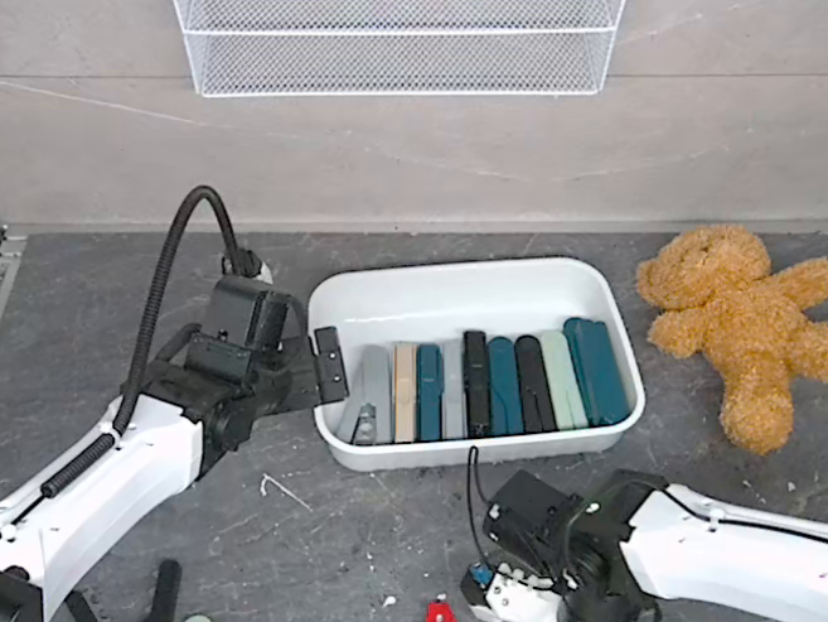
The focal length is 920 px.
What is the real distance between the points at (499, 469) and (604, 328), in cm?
20.9
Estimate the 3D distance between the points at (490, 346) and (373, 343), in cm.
14.3
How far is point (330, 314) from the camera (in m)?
1.094
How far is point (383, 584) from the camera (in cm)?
92.1
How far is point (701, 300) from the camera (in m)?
1.080
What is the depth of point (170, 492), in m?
0.609
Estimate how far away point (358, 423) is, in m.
1.016
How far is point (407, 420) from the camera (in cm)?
100.5
